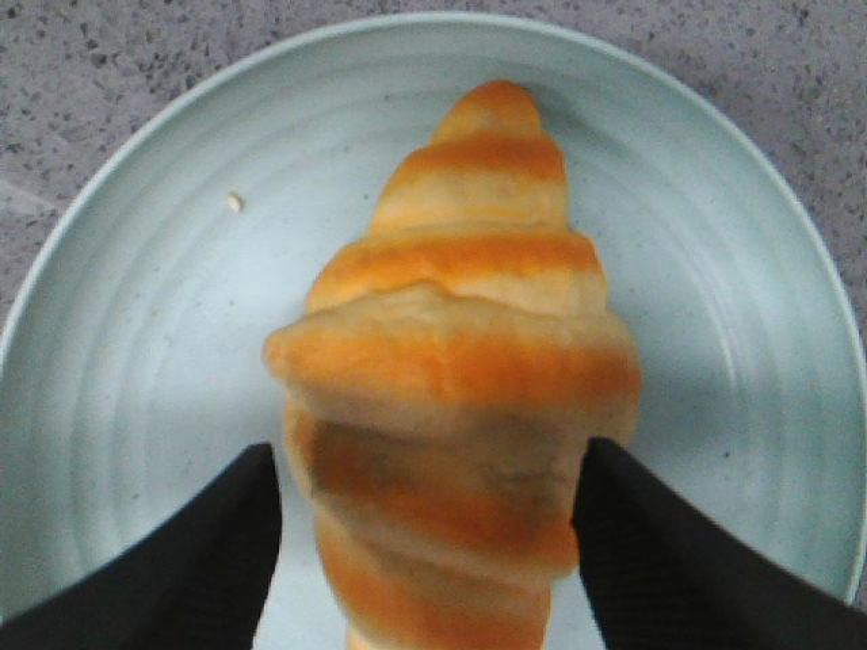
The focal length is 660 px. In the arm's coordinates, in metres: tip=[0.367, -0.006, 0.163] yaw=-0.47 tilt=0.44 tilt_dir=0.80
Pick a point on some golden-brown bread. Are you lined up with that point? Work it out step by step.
Golden-brown bread: at (455, 359)
Where the gripper would land: (434, 480)
Error right in the picture ≈ 0.005 m
Error up in the picture ≈ 0.024 m
Picture right, in the arm's axes = (cos(yaw), sin(yaw)) = (cos(-0.47), sin(-0.47)) = (0.892, -0.453)
Picture up, in the arm's axes = (-sin(yaw), cos(yaw)) = (0.453, 0.892)
Move = error right × picture right + error up × picture up = 0.005 × (0.892, -0.453) + 0.024 × (0.453, 0.892) = (0.015, 0.019) m
New position = tip + move = (0.367, -0.006) + (0.015, 0.019) = (0.382, 0.013) m
Length of the move = √(0.015² + 0.019²) = 0.024 m
Lined up (within 0.02 m)? 0.024 ≥ 0.02, so no
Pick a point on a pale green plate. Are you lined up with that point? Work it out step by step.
Pale green plate: at (137, 386)
Where the gripper would land: (434, 480)
Error right in the picture ≈ -0.065 m
Error up in the picture ≈ 0.019 m
Picture right, in the arm's axes = (cos(yaw), sin(yaw)) = (cos(-0.47), sin(-0.47)) = (0.892, -0.453)
Picture up, in the arm's axes = (-sin(yaw), cos(yaw)) = (0.453, 0.892)
Move = error right × picture right + error up × picture up = -0.065 × (0.892, -0.453) + 0.019 × (0.453, 0.892) = (-0.049, 0.046) m
New position = tip + move = (0.367, -0.006) + (-0.049, 0.046) = (0.318, 0.040) m
Length of the move = √((-0.049)² + 0.046²) = 0.067 m
Lined up (within 0.02 m)? 0.067 ≥ 0.02, so no
